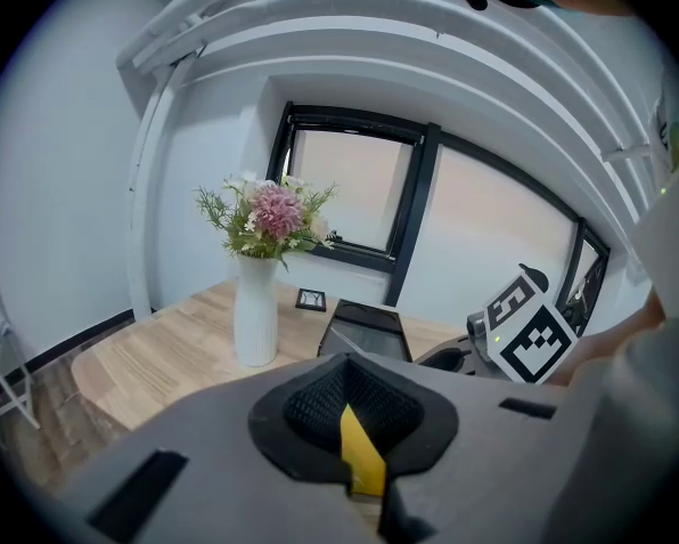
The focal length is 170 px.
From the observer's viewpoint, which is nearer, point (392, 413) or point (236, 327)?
point (392, 413)

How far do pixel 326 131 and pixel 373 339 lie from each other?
45.64 inches

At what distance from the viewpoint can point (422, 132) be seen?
80.2cm

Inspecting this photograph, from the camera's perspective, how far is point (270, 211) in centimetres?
18.6

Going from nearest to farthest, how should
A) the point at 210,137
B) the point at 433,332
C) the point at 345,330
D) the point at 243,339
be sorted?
the point at 243,339 → the point at 345,330 → the point at 433,332 → the point at 210,137

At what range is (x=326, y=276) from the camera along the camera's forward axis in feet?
3.715

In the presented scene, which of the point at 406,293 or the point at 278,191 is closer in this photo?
the point at 278,191

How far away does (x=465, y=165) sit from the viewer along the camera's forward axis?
0.866 m

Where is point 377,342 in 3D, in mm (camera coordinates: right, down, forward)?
(94, 176, 405)

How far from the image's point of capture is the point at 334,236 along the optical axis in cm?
116.6

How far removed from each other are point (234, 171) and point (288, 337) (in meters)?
0.833

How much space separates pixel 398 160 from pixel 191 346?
1.316 metres

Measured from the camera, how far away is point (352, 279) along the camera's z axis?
1113 millimetres

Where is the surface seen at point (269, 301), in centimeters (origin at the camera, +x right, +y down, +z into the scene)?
(-13.1, 5.6, 30.9)

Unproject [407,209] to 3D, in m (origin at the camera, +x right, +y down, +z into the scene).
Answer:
(0.402, -0.374, 0.948)

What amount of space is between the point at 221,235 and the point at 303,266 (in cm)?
53.3

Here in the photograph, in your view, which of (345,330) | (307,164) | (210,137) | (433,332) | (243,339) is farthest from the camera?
(307,164)

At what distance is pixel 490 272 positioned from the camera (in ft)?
3.203

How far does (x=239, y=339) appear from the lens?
30.7 centimetres

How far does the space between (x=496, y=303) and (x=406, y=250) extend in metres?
0.859

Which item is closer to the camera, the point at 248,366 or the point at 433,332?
the point at 248,366

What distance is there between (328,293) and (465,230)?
1003 mm

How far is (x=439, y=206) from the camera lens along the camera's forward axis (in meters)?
0.953
